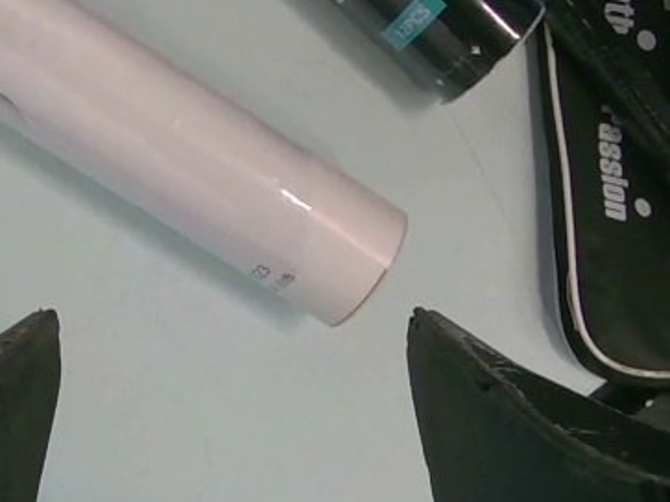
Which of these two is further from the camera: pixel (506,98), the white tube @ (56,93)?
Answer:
pixel (506,98)
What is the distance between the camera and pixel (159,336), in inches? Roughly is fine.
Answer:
14 inches
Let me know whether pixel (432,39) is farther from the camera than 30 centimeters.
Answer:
yep
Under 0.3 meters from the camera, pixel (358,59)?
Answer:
nope
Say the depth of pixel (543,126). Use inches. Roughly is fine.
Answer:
17 inches
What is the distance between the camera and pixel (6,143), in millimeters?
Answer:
325 millimeters
